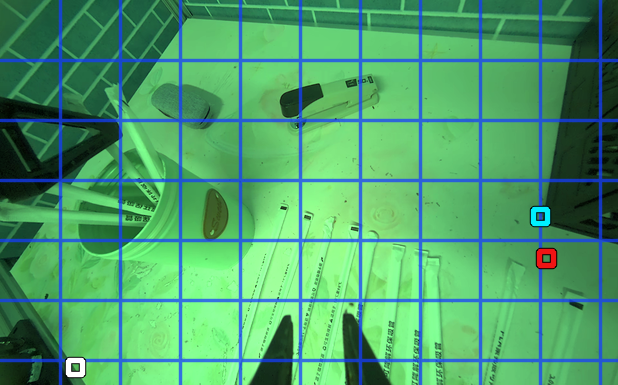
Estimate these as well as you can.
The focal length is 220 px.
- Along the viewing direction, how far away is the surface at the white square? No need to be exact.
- 35 cm.
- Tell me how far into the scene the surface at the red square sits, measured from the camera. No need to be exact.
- 23 cm.
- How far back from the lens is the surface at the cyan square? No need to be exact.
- 25 cm.
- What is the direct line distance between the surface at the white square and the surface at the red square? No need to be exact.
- 67 cm.
